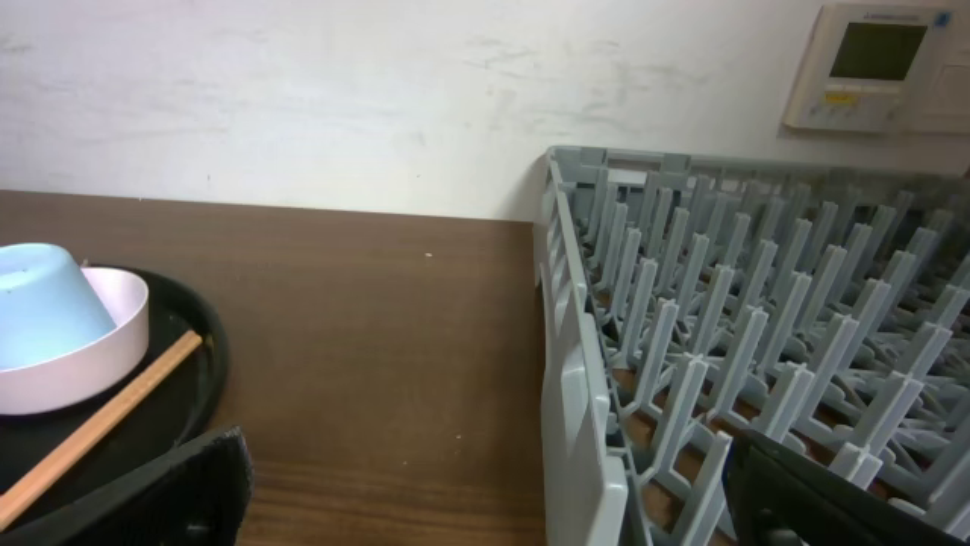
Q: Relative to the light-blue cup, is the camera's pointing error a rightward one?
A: yes
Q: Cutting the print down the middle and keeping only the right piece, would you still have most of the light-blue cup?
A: no
